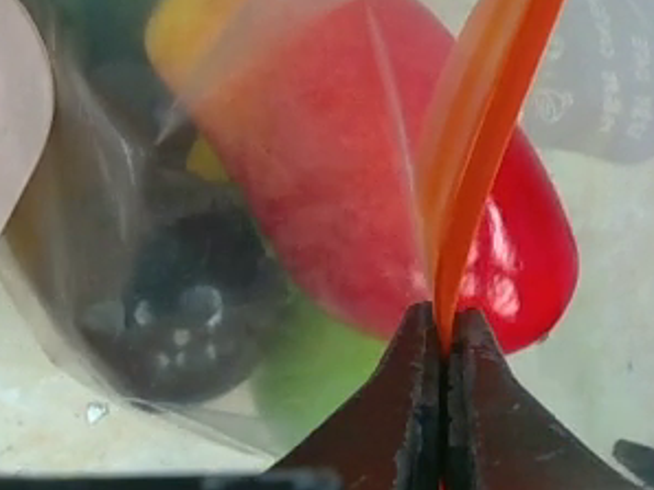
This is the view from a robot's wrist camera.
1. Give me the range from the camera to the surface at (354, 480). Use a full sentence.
The camera is separated from the surface at (354, 480) by 7.9 cm.
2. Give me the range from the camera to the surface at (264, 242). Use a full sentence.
The camera is separated from the surface at (264, 242) by 23.3 cm.
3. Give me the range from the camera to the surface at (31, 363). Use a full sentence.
The camera is separated from the surface at (31, 363) by 34.3 cm.
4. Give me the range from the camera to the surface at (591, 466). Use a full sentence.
The camera is separated from the surface at (591, 466) by 7.7 cm.
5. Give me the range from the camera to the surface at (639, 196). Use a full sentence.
The camera is separated from the surface at (639, 196) by 49.2 cm.
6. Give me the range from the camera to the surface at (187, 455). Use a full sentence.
The camera is separated from the surface at (187, 455) by 38.0 cm.
